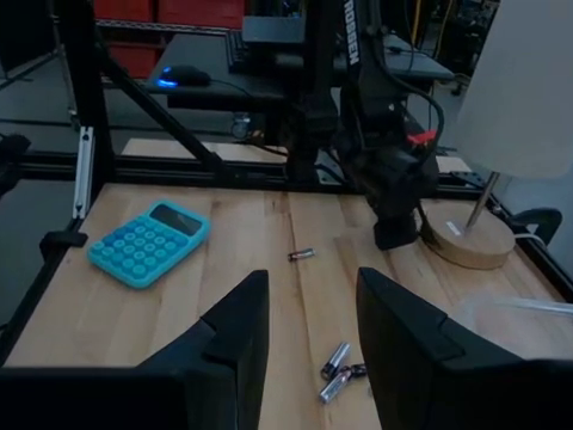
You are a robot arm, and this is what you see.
Query: What's the distance from my viewpoint to the spot at pixel <406, 275>?
Result: 22.9 in
Query: What's the as-the-crow-flies distance from the spot at pixel <300, 180> to the spot at pixel <556, 49>?
Result: 16.5 in
Query: How far back from the lens is the spot at pixel <49, 325>?
Result: 17.3 in
Query: Is the spot at pixel <568, 238> more remote from the camera than the spot at pixel <528, 290>? True or false?
Result: true
